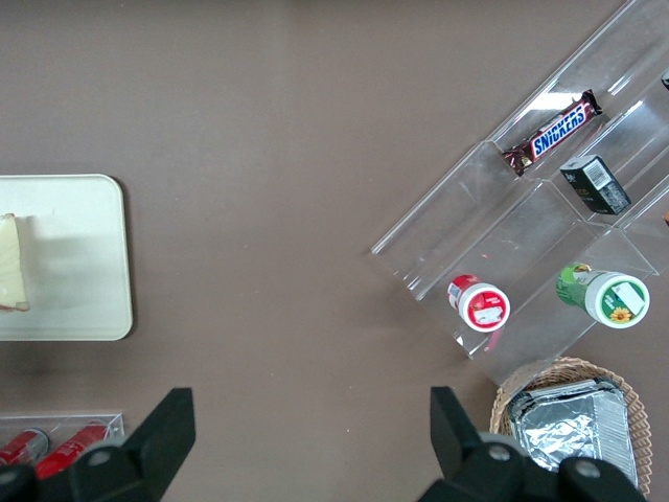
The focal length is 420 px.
how far away is the spot at pixel (549, 207) from the camera in this shot
Tell me briefly.
I'd estimate 23.5 in.
Work out how far the spot at pixel (286, 240) is from the spot at pixel (549, 207). Tell me briefly.
That's roughly 15.1 in.
If I drew a straight line from the spot at pixel (195, 329) to the spot at pixel (182, 284), how long would it be? Tell me briefly.
roughly 2.9 in
What depth does the camera see the spot at pixel (541, 78) at? Tell me briefly.
Roughly 22.6 in from the viewpoint.
Distance between the spot at pixel (433, 294) and the spot at pixel (504, 307) please
Tell me briefly.
It's about 7.7 in.
I want to know how far the spot at pixel (504, 307) is from the camera. Tell me briefly.
Depth: 16.6 in.
Let me know the depth of the spot at pixel (195, 329). Tell me briefly.
25.4 in from the camera.
